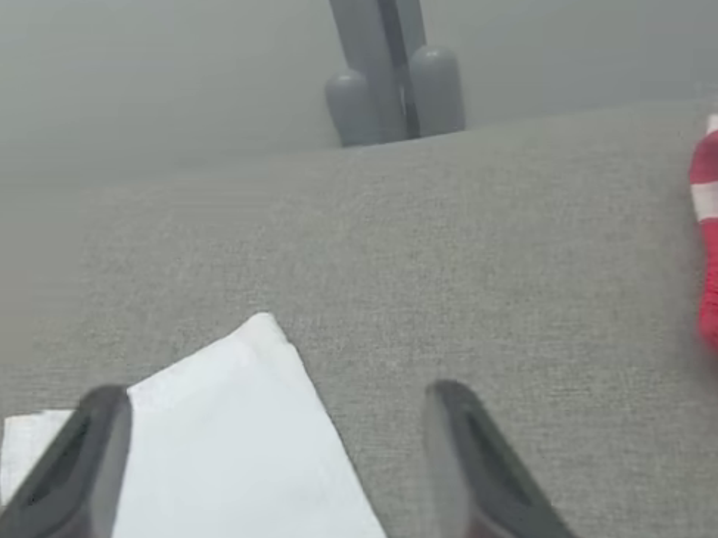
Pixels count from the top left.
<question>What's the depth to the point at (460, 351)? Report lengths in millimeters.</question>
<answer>264</answer>
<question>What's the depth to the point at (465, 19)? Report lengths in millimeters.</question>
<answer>606</answer>
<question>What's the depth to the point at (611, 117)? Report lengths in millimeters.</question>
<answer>354</answer>
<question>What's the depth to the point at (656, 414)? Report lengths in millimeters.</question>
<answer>233</answer>
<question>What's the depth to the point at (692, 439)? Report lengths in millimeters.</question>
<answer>225</answer>
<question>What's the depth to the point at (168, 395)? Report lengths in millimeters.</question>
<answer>273</answer>
